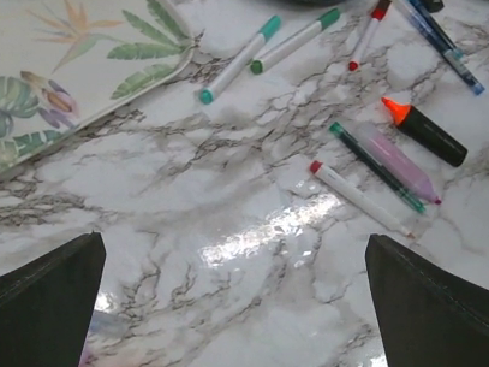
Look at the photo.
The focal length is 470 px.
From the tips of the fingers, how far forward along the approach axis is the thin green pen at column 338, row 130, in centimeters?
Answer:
23.8 cm
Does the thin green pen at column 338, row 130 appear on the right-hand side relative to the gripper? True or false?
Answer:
True
